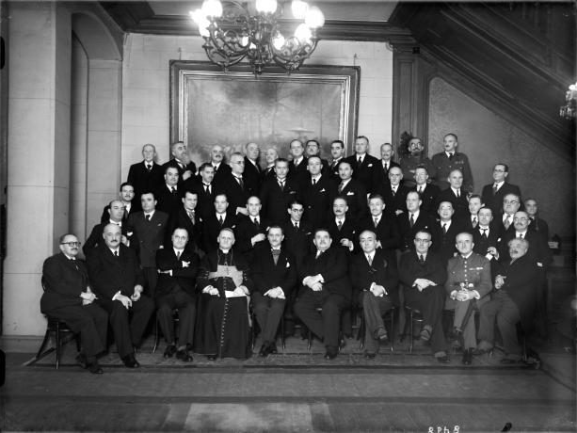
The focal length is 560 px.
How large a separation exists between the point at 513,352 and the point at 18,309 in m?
4.51

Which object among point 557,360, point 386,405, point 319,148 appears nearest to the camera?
point 386,405

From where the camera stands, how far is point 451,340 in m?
5.38

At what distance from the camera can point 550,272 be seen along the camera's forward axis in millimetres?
6166

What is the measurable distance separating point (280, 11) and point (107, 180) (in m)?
4.10

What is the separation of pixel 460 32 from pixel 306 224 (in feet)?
9.72

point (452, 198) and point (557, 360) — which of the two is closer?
point (557, 360)

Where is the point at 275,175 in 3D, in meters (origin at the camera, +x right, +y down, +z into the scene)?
(-0.15, -0.46, 6.30)

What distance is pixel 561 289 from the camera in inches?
242

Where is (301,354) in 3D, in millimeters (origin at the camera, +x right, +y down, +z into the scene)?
(121, 1263, 5141)

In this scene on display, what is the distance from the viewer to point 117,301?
4.89 meters

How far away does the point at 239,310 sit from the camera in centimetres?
512

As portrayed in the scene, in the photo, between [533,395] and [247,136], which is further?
[247,136]

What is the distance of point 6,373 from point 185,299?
1555 millimetres

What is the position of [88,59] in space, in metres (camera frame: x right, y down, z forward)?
(-2.70, -2.12, 7.60)

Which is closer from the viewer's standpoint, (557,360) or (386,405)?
(386,405)

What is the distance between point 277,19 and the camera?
180 inches

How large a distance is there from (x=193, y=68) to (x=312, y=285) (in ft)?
13.0

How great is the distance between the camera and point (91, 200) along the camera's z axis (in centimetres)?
777

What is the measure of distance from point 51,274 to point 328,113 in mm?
4520

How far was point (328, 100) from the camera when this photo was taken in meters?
7.91

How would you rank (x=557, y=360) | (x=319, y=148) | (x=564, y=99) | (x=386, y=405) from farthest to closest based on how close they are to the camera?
(x=319, y=148) → (x=564, y=99) → (x=557, y=360) → (x=386, y=405)

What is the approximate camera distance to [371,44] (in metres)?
7.92
